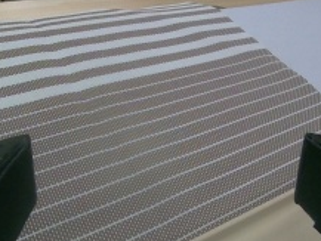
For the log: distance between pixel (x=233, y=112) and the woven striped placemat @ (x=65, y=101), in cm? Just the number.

14.0

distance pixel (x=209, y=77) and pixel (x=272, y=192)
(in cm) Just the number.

12.5

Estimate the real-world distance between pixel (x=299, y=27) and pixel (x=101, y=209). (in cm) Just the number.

36.4

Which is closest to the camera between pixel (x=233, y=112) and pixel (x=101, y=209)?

pixel (x=101, y=209)

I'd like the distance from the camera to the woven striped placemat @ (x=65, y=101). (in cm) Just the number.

24.4

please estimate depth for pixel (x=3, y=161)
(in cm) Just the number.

7.7

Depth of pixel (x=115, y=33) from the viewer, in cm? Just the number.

32.7

